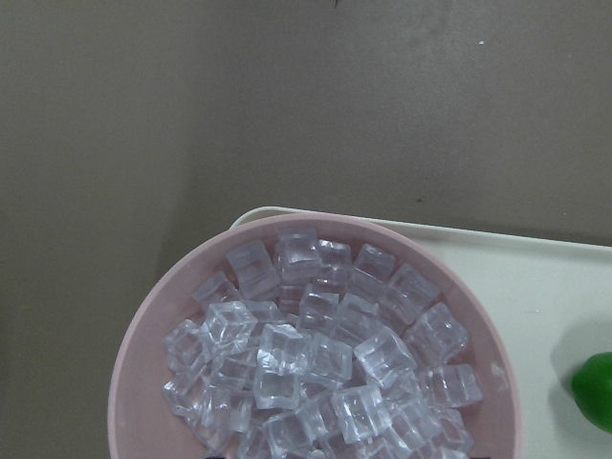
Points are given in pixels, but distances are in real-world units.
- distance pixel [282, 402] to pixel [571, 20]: 33.0 cm
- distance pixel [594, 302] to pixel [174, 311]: 27.8 cm
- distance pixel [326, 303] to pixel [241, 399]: 7.6 cm
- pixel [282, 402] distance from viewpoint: 25.5 cm
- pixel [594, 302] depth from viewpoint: 30.2 cm
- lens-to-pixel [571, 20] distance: 31.8 cm
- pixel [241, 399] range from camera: 26.3 cm
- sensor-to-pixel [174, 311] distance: 25.8 cm
